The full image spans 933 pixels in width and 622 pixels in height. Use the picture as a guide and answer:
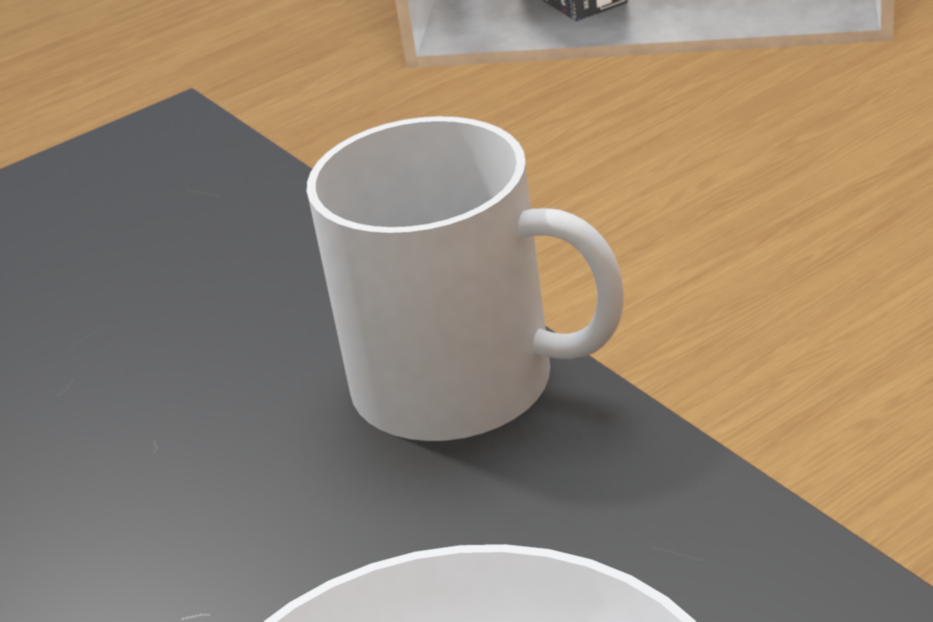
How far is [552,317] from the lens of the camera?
6.152ft

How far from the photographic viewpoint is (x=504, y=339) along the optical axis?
631mm

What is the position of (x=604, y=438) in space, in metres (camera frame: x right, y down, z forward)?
(0.053, 0.049, 0.637)

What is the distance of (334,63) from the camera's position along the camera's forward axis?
2.461 meters

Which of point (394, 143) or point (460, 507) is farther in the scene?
point (394, 143)

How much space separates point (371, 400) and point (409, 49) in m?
1.799

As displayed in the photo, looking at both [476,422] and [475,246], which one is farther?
[476,422]

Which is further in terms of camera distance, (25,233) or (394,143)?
(25,233)

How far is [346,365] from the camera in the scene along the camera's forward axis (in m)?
0.659

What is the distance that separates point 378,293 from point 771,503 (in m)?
0.161

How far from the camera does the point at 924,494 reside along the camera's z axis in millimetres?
1569

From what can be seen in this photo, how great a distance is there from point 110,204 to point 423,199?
0.222 meters

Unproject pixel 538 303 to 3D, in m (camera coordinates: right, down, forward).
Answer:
(0.028, -0.003, 0.648)

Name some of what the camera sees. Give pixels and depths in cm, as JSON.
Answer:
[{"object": "mug", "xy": [447, 282], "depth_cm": 60.6}]

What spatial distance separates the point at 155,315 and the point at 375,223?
0.129m

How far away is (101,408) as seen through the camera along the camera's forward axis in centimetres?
69.3

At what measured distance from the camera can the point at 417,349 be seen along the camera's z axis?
623 mm

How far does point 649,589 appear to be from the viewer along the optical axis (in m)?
0.498
